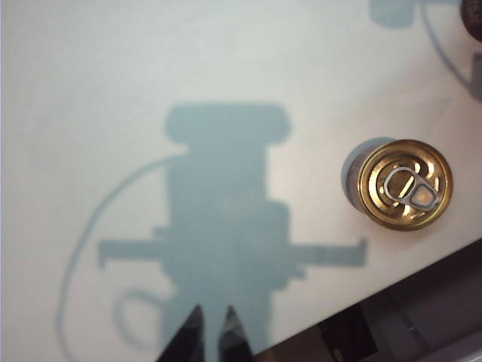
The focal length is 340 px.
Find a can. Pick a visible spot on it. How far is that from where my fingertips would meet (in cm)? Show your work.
Where the fingertips would meet: pixel (213, 319), depth ≈ 9.5 cm
Can: pixel (399, 182), depth ≈ 20.6 cm
Ahead = object depth - fingertip depth = 20.6 - 9.5 = 11.1 cm
Right of the fingertips ≈ 10.1 cm
Down from the fingertips ≈ -3.7 cm
Distance = √(ahead² + right² + down²) = √(11.1² + 10.1² + (-3.7)²) = 15.5 cm
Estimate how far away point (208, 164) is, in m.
0.249
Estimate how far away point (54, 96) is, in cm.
25.7
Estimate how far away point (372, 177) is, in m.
0.207
